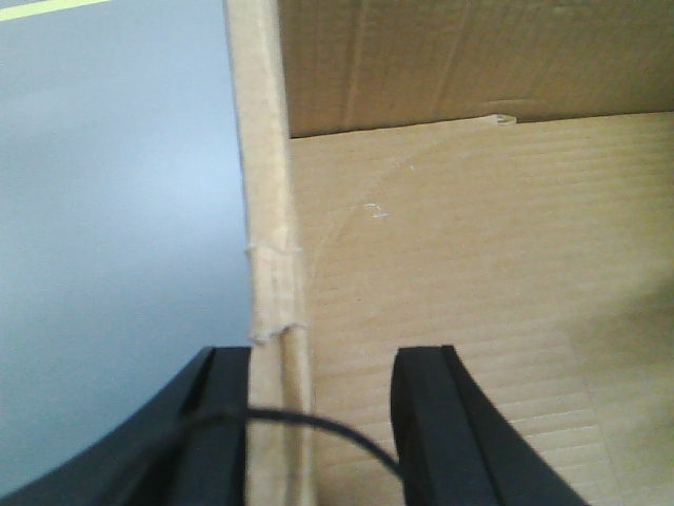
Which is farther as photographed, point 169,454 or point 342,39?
point 342,39

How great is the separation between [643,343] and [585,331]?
3.3 cm

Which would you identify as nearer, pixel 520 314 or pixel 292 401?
pixel 292 401

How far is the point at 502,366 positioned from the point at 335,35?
18.2 centimetres

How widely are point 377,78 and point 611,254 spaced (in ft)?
0.554

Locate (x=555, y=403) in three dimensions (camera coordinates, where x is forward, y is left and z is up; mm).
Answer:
(260, -114, -86)

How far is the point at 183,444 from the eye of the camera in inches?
3.05

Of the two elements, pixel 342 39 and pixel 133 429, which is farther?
pixel 342 39

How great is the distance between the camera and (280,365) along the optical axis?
0.285 feet

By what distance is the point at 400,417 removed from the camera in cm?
9.8

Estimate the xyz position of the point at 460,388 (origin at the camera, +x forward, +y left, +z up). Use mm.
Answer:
(91, -23, -28)

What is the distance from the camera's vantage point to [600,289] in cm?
29.2

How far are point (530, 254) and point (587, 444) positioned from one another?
10.1 cm

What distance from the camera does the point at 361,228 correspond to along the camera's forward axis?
302mm

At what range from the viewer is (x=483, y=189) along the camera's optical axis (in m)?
0.312

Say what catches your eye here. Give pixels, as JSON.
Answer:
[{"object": "thin black cable", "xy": [317, 425]}]

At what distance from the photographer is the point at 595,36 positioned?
10.88 inches

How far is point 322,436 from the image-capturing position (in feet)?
0.801
